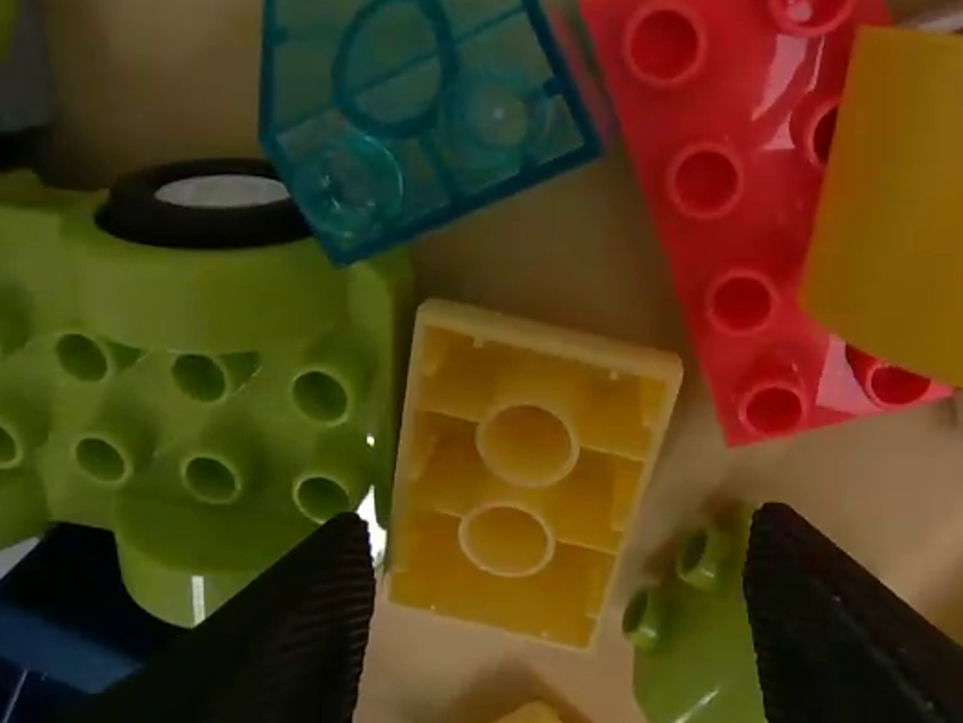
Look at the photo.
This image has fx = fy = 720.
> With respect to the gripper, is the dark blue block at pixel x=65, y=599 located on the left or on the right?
left
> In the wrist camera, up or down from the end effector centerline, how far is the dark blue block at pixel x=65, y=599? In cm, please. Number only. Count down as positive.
1
